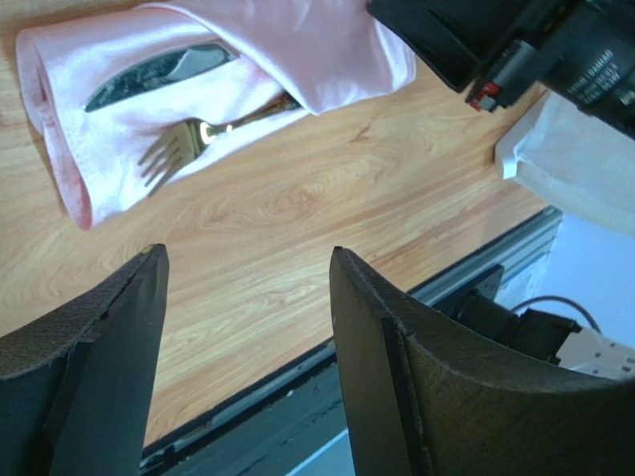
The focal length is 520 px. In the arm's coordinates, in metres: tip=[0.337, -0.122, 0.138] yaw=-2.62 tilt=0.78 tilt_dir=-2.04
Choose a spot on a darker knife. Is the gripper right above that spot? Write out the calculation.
Darker knife: at (158, 75)
Where the gripper would land: (77, 137)
Offset right in the picture ≈ 0.041 m
Offset up in the picture ≈ 0.021 m
Picture right, in the arm's axes = (cos(yaw), sin(yaw)) = (cos(-2.62), sin(-2.62)) = (-0.867, -0.498)
Picture up, in the arm's axes = (-sin(yaw), cos(yaw)) = (0.498, -0.867)
Move = offset right * picture right + offset up * picture up = 0.041 * (-0.867, -0.498) + 0.021 * (0.498, -0.867) = (-0.025, -0.039) m
New position = tip + move = (0.337, -0.122) + (-0.025, -0.039) = (0.312, -0.161) m
Distance to move = sqrt((-0.025)^2 + (-0.039)^2) = 0.046 m
Lined up (within 0.02 m)? 0.046 >= 0.02, so no
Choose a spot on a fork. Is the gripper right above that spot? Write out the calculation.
Fork: at (182, 145)
Where the gripper would land: (77, 137)
Offset right in the picture ≈ 0.058 m
Offset up in the picture ≈ -0.021 m
Picture right, in the arm's axes = (cos(yaw), sin(yaw)) = (cos(-2.62), sin(-2.62)) = (-0.867, -0.498)
Picture up, in the arm's axes = (-sin(yaw), cos(yaw)) = (0.498, -0.867)
Move = offset right * picture right + offset up * picture up = 0.058 * (-0.867, -0.498) + (-0.021) * (0.498, -0.867) = (-0.061, -0.011) m
New position = tip + move = (0.337, -0.122) + (-0.061, -0.011) = (0.276, -0.133) m
Distance to move = sqrt((-0.061)^2 + (-0.011)^2) = 0.062 m
Lined up (within 0.02 m)? 0.062 >= 0.02, so no
